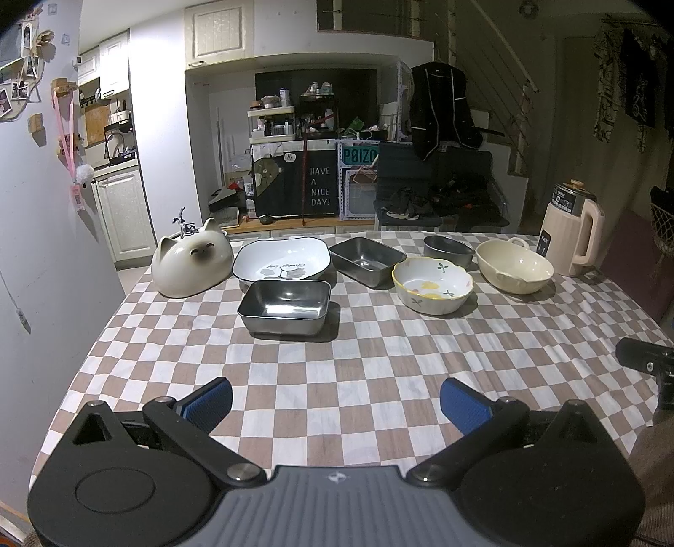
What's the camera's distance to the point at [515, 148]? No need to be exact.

198 cm.

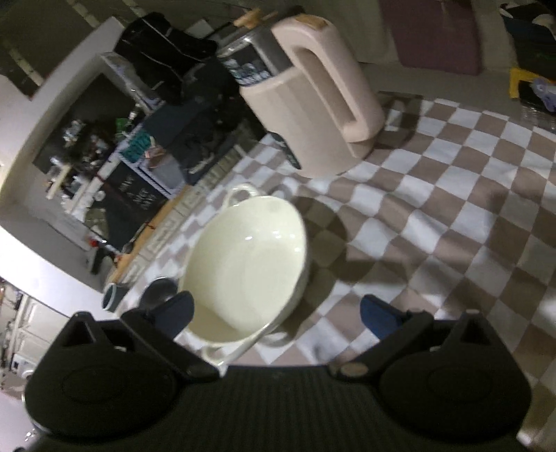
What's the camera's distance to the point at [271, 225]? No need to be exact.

30 cm.

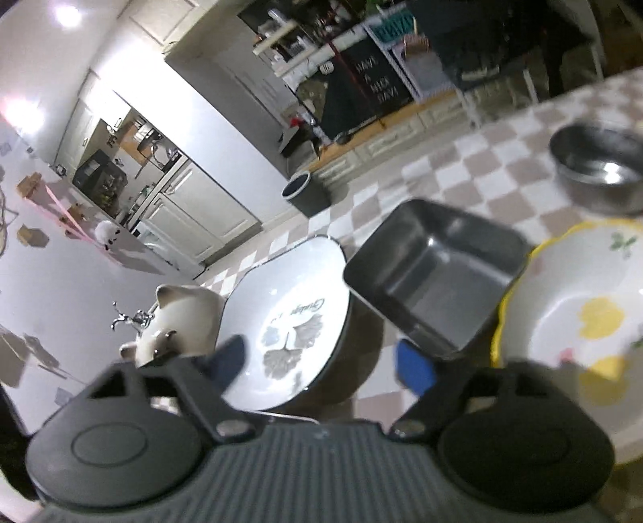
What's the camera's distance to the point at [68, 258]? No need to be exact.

74 cm.

